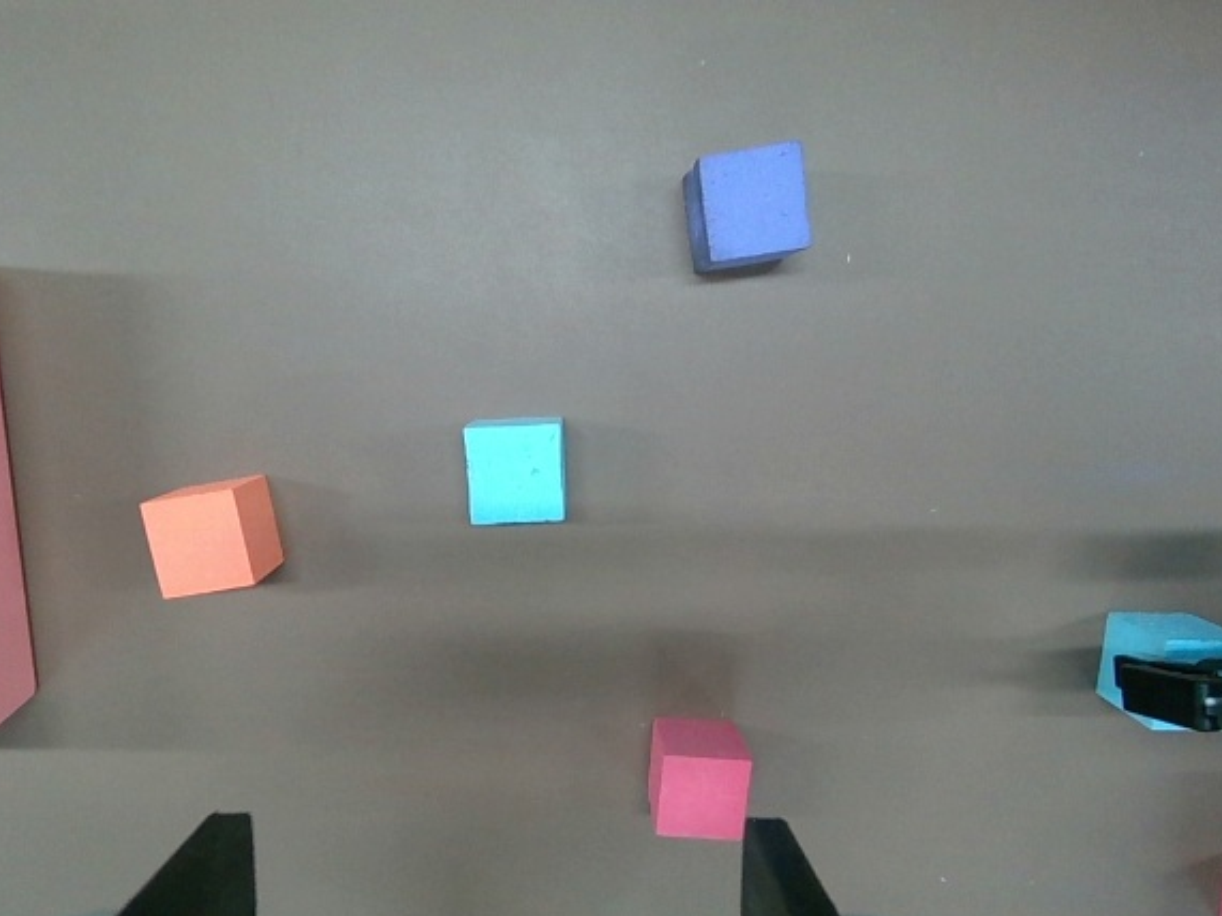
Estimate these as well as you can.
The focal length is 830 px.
If the goal is to get the cube at (1150, 636) nearer the photo's vertical midline, should I tap its right or left side? Answer in JSON.
Answer: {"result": "right"}
If I put my fingers on the left side of the cube at (1150, 636), from the camera's view, are they between the cube at (1150, 636) and the blue block at (745, 193)? Answer in JSON.
Answer: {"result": "yes"}
